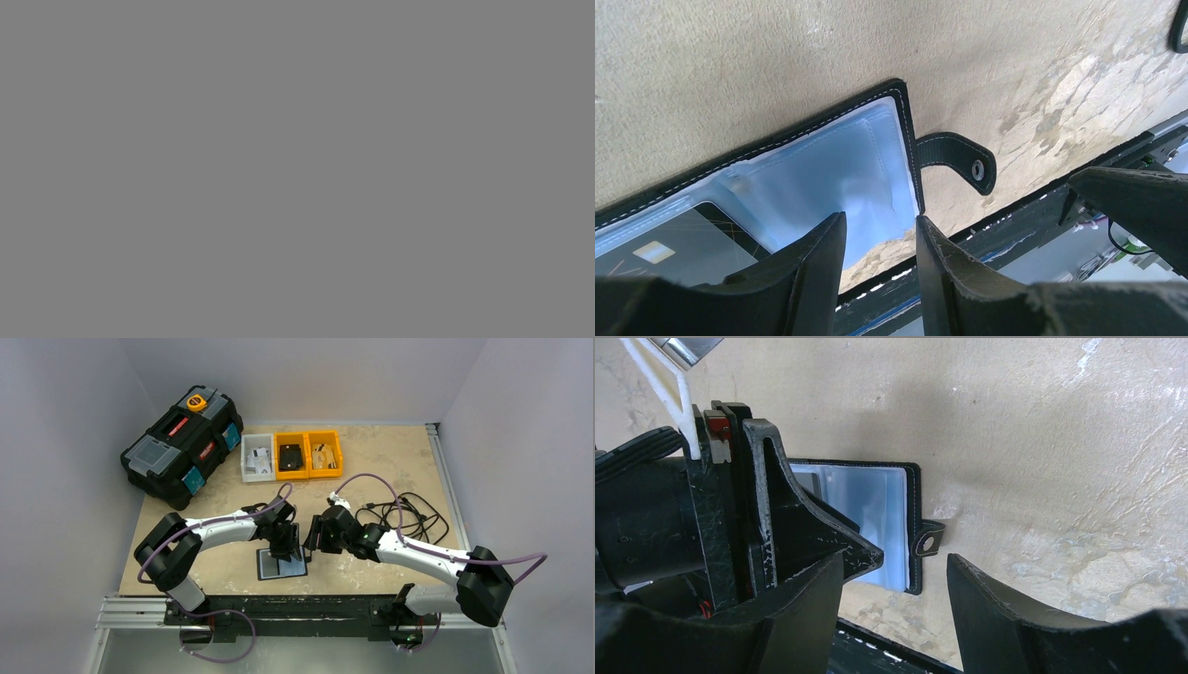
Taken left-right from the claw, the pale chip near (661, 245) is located 8 centimetres to the left.
